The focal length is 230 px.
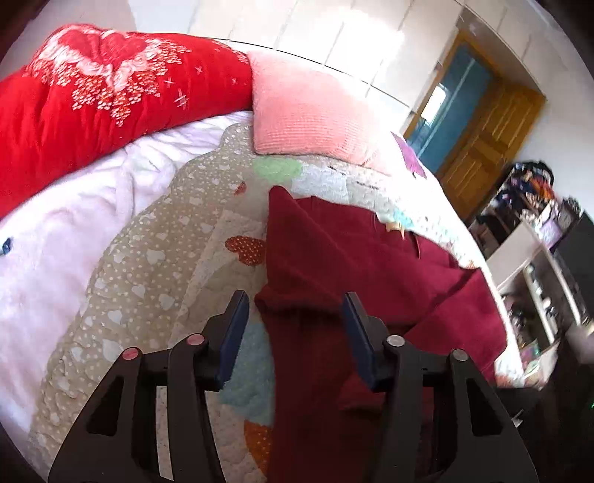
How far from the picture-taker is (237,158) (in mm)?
352

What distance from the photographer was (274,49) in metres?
1.364

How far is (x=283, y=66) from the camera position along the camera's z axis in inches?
16.35

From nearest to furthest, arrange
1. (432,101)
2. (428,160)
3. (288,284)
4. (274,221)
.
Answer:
(288,284) < (274,221) < (432,101) < (428,160)

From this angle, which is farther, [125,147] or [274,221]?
[125,147]

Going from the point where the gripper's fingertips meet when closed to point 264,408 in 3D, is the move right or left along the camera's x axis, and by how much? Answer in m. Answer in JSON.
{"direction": "left", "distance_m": 0.022}

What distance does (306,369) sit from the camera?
0.506ft

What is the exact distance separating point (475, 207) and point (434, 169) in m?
1.124

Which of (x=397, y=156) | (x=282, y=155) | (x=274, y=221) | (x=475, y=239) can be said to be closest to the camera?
(x=274, y=221)

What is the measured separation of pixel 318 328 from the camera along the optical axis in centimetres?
18.3

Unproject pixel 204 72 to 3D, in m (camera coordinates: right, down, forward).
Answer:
(-0.175, -0.336, 0.331)

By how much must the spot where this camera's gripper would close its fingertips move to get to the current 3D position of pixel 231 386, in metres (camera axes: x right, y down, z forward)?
(-0.046, 0.071, 0.011)

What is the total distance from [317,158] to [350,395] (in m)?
0.410

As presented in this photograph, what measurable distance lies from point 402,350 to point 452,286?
0.320 metres

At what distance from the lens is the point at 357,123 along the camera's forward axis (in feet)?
1.371

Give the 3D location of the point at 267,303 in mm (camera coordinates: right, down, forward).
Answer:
(-23, 50, 187)

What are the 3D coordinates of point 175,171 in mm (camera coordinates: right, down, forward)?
(-165, -100, 277)

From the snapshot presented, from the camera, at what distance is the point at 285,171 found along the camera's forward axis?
0.367 meters

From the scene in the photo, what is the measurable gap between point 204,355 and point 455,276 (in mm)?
390

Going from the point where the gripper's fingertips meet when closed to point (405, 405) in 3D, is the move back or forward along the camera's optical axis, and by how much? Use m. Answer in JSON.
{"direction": "back", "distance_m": 0.086}

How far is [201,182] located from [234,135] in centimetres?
16.9

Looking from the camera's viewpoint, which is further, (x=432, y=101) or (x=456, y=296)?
(x=432, y=101)

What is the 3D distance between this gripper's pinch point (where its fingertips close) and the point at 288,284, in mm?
66

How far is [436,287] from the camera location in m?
0.287

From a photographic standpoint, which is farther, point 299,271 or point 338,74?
point 338,74

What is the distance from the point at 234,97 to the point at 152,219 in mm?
395

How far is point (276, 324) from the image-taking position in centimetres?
18.3
